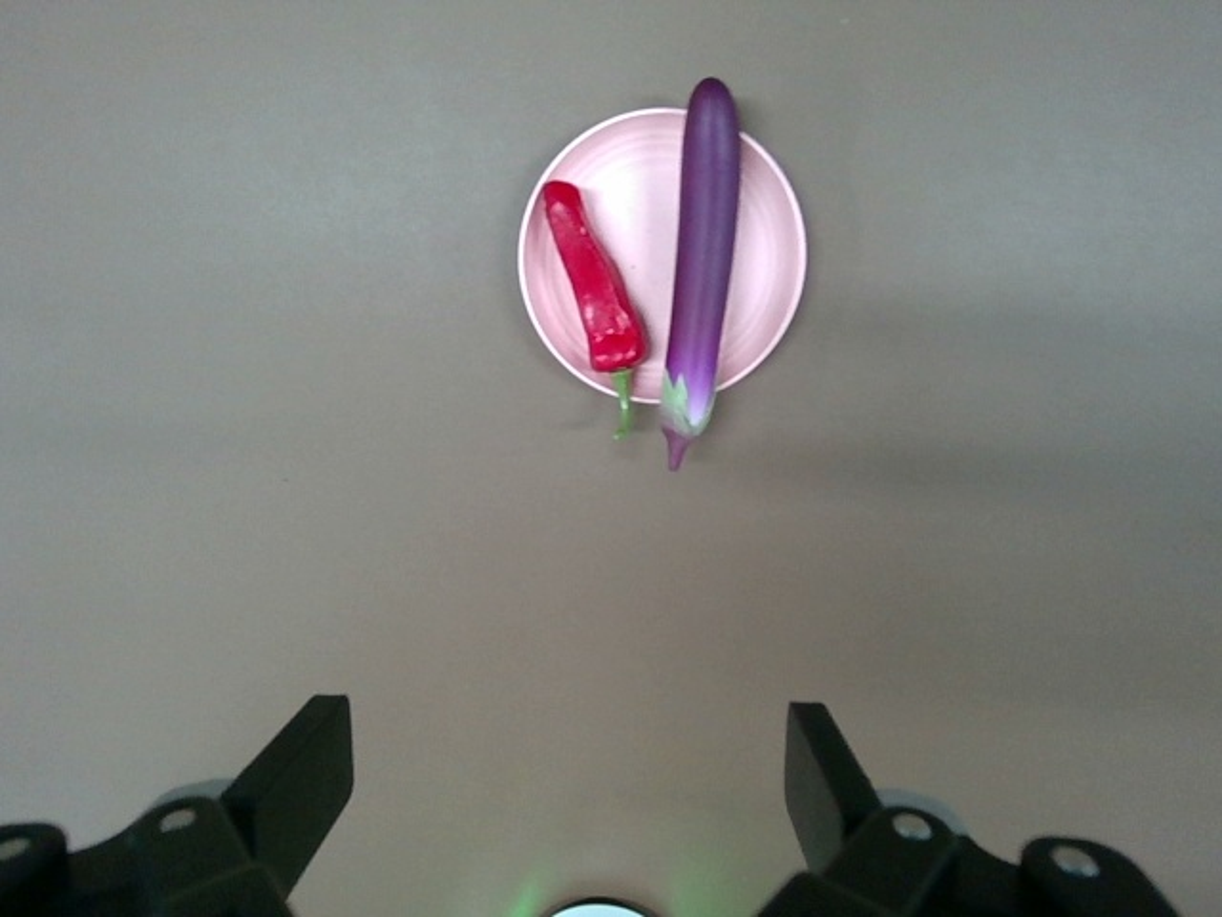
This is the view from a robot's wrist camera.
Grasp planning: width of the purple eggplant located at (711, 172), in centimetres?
3.4 centimetres

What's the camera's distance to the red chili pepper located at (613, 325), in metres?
0.506 metres

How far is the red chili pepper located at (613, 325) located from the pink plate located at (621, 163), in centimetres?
11.5 centimetres

